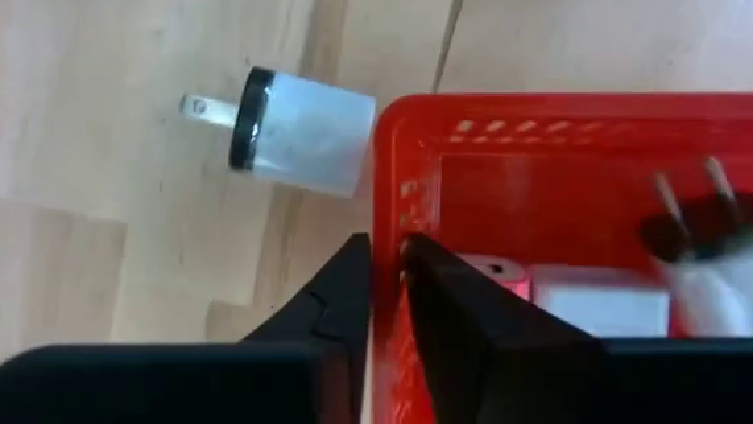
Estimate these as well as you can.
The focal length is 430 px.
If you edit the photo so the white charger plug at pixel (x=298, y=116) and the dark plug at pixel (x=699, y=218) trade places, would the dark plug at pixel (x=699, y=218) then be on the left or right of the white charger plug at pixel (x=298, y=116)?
left
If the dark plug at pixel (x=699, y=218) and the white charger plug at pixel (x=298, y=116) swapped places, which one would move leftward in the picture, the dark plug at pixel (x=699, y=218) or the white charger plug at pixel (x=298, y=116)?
the dark plug
